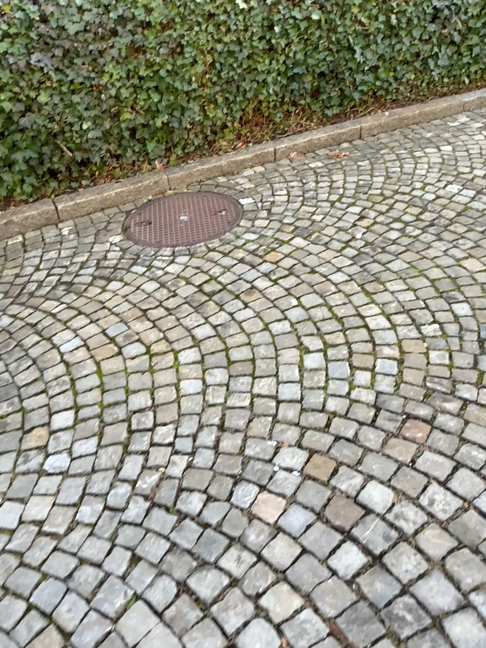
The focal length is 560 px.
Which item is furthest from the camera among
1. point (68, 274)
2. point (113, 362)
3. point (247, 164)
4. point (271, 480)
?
point (247, 164)

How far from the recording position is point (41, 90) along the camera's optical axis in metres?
3.38

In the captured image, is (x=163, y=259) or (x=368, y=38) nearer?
(x=163, y=259)

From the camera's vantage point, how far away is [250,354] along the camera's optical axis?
236 cm

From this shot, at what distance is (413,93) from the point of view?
15.0ft

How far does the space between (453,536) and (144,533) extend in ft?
2.99

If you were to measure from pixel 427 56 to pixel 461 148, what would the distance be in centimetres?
103

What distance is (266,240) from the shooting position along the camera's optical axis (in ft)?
10.4

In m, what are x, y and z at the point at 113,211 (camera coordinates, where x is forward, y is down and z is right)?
(3.67, -0.74, -0.86)

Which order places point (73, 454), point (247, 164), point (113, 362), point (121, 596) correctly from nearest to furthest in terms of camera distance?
point (121, 596), point (73, 454), point (113, 362), point (247, 164)

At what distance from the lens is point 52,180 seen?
372 cm

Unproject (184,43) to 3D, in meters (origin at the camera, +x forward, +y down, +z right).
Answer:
(3.63, -1.85, -0.39)

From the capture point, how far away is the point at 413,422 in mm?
1976

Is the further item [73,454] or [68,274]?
[68,274]

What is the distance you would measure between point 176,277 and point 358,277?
3.06 ft

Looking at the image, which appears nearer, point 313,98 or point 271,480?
point 271,480

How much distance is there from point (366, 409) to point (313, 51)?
3042 millimetres

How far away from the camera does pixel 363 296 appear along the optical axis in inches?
104

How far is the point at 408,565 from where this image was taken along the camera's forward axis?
156 centimetres

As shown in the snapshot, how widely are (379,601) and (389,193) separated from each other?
103 inches

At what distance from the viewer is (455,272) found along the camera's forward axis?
9.03 feet

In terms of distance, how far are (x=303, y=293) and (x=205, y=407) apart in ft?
2.78

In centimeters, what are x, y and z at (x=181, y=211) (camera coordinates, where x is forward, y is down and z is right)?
(354, -71, -39)
